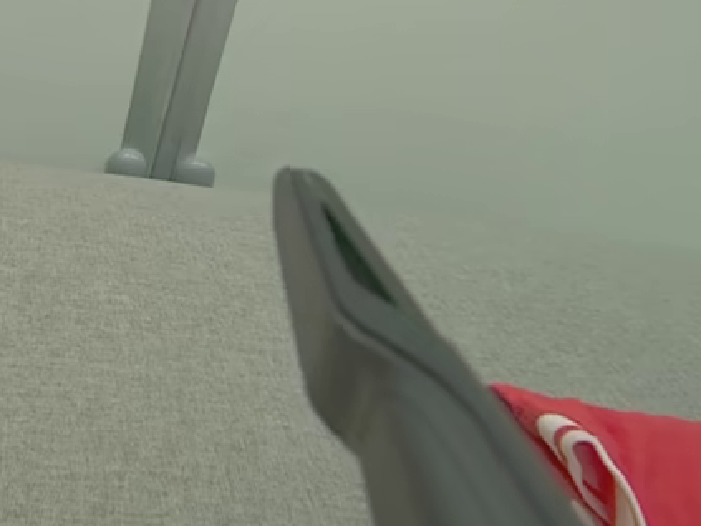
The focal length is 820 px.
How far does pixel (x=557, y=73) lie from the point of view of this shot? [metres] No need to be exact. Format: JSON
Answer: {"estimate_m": 0.88}
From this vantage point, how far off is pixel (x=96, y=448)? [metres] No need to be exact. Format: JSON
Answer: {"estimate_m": 0.27}
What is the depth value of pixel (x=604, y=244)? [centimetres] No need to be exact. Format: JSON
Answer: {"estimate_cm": 60}
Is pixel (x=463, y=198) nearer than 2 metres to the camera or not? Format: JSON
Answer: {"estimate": true}
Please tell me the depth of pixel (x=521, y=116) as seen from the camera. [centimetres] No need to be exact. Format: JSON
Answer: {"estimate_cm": 89}
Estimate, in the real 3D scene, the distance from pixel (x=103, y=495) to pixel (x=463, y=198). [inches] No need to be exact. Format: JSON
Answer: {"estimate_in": 28}
